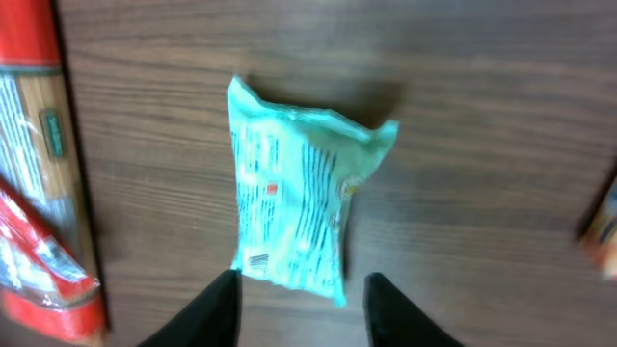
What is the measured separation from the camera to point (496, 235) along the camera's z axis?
0.555 feet

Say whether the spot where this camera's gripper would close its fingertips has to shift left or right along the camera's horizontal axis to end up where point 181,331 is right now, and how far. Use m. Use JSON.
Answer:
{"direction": "left", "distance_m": 0.024}

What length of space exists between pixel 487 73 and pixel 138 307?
30.8cm

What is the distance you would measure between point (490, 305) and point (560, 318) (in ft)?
0.125

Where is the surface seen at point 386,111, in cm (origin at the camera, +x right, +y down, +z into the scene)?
(4.0, -3.0, 15.6)

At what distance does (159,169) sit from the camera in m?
0.202

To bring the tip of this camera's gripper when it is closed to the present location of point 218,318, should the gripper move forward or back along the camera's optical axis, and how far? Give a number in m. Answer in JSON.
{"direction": "back", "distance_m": 0.022}

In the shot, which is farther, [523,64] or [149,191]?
[149,191]

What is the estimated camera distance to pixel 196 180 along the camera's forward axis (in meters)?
0.199

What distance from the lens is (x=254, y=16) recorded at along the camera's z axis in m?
0.151

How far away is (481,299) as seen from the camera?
188mm

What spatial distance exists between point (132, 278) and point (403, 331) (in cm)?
25.8

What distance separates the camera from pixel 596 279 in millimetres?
167

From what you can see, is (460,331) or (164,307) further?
(164,307)

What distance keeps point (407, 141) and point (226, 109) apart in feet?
0.325

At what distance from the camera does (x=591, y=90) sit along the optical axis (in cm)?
13.3

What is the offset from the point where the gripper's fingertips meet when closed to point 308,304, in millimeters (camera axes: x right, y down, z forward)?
(2, 59, 127)

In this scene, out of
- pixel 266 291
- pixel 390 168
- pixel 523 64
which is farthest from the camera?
pixel 266 291

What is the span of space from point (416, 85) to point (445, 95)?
1.4 centimetres

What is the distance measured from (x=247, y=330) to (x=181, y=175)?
137 mm

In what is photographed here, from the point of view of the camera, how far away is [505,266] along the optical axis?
0.576 feet

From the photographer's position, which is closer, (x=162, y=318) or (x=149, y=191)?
(x=149, y=191)

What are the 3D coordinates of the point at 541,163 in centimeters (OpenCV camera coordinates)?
(11.4, -0.4, 14.9)

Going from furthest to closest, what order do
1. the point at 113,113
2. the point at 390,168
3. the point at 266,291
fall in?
the point at 266,291, the point at 113,113, the point at 390,168

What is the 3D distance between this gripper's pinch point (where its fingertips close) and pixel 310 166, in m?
0.063

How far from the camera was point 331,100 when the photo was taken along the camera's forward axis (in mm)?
159

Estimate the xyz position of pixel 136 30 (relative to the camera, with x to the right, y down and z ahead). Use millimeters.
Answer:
(-91, -76, 167)
